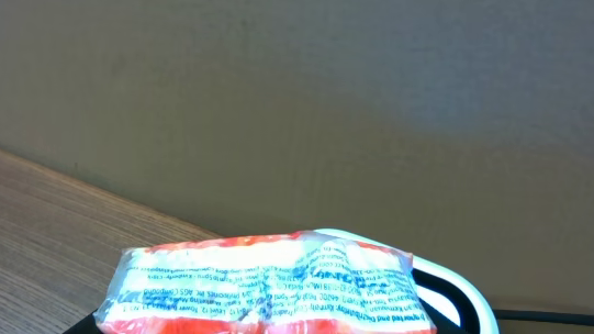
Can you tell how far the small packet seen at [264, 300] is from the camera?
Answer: 6.3 cm
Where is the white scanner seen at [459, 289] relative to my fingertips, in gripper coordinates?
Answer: Right by 8.4 cm, then down by 4.3 cm, then forward by 4.8 cm
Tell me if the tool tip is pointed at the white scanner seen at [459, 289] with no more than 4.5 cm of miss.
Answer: No
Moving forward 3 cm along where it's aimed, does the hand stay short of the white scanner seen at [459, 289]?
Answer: Yes
